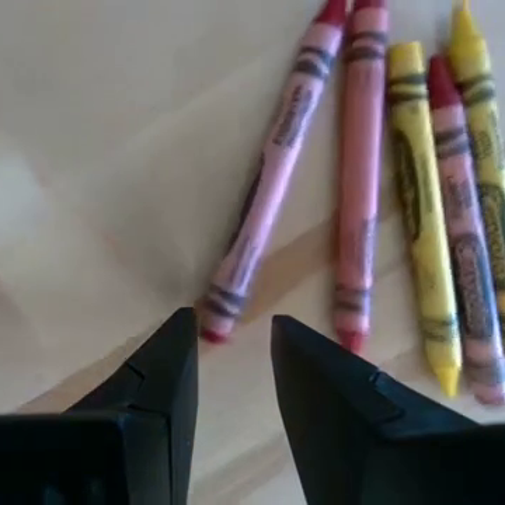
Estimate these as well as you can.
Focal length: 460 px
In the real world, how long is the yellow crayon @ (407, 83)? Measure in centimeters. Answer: ~9.0cm
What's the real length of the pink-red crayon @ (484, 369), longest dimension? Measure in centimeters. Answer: ~8.9cm
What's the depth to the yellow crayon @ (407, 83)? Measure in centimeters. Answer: ~10.8cm
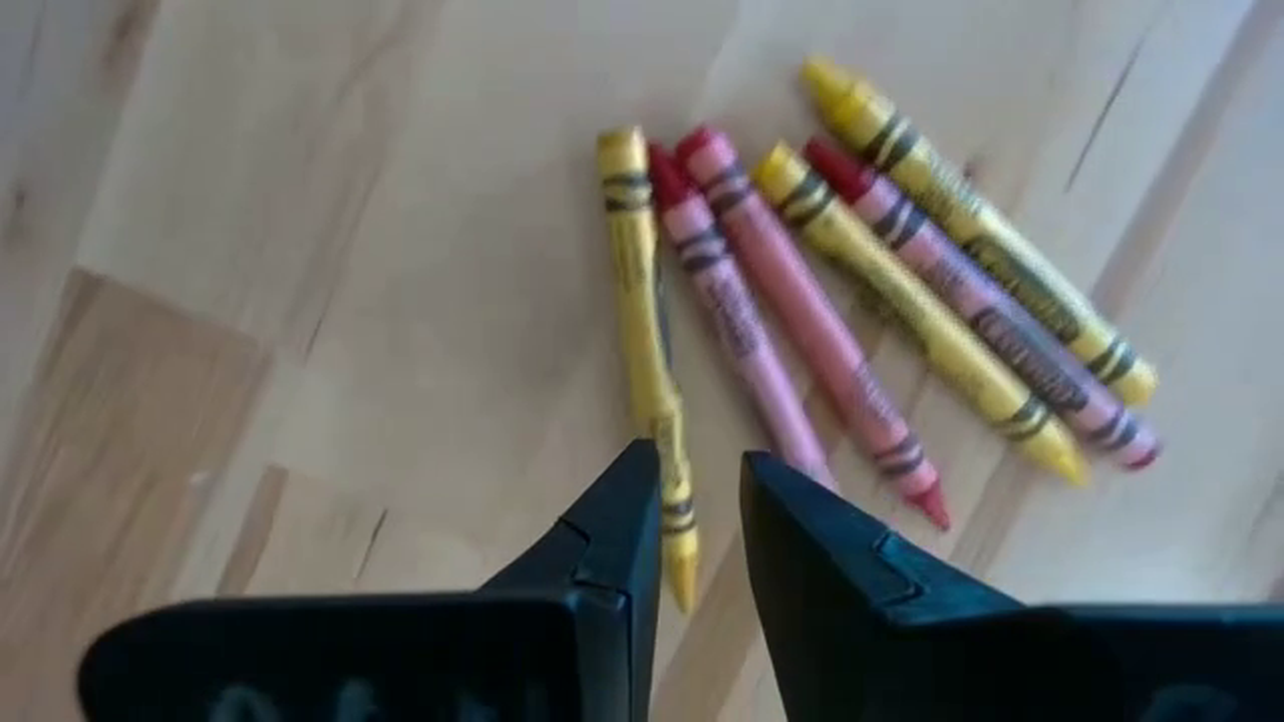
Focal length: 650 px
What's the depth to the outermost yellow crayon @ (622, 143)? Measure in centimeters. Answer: ~11.5cm
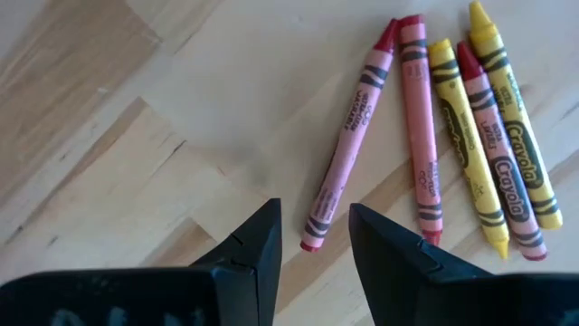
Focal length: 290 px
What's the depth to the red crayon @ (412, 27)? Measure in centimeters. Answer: ~10.0cm
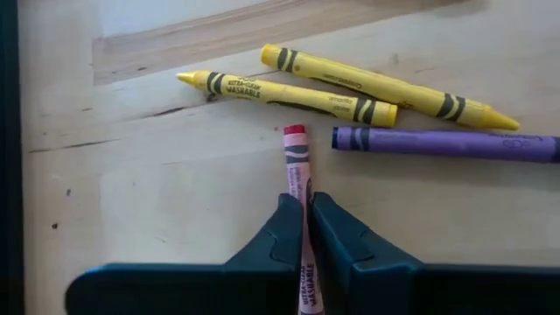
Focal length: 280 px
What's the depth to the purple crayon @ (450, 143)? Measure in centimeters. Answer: ~8.3cm
